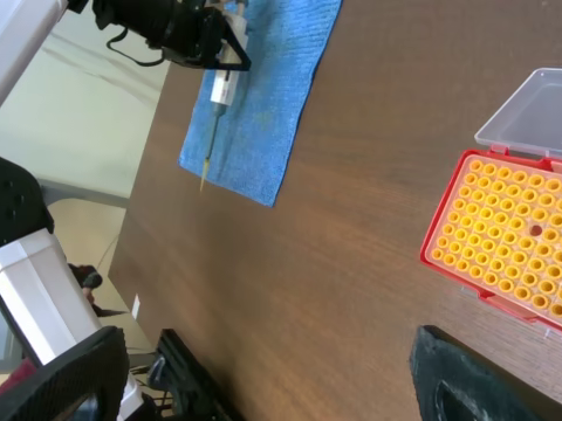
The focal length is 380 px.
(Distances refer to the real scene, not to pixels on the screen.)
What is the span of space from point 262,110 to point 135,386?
0.489 meters

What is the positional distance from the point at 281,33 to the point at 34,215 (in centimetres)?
39.4

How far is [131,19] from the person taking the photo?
0.440m

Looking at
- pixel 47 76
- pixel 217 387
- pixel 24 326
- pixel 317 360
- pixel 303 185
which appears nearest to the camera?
pixel 24 326

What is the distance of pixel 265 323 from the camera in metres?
0.466

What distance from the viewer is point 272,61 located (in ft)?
1.787

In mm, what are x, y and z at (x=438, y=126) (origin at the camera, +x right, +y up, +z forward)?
(140, 74, 345)

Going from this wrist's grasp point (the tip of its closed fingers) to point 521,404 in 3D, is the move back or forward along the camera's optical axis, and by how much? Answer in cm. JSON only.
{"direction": "back", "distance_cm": 3.6}

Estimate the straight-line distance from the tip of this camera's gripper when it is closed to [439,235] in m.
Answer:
0.202

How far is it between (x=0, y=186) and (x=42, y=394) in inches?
12.94

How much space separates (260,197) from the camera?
51.4 centimetres

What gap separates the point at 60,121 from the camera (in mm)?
1355

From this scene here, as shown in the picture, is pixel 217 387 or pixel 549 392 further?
pixel 217 387

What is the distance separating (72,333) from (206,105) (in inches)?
17.30

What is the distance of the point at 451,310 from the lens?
0.308 m

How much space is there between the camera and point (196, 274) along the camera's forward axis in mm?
604

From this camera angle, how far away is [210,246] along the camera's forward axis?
0.589 m

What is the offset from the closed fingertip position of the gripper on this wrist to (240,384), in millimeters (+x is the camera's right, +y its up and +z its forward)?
(-48, -184, 382)

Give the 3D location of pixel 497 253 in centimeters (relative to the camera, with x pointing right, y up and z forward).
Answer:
(13.1, -2.6, 23.6)

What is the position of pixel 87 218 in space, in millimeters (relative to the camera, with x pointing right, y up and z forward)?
(-744, -29, 1444)

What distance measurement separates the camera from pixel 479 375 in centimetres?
7.1

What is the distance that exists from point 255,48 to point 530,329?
50.2 centimetres

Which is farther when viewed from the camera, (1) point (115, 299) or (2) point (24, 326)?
(1) point (115, 299)

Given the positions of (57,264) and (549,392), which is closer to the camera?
(549,392)

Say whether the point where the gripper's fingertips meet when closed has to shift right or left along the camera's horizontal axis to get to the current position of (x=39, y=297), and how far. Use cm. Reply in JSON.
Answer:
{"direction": "left", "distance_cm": 21.8}

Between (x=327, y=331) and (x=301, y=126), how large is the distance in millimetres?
246

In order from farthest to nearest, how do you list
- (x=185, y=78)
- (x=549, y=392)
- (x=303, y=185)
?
(x=185, y=78), (x=303, y=185), (x=549, y=392)
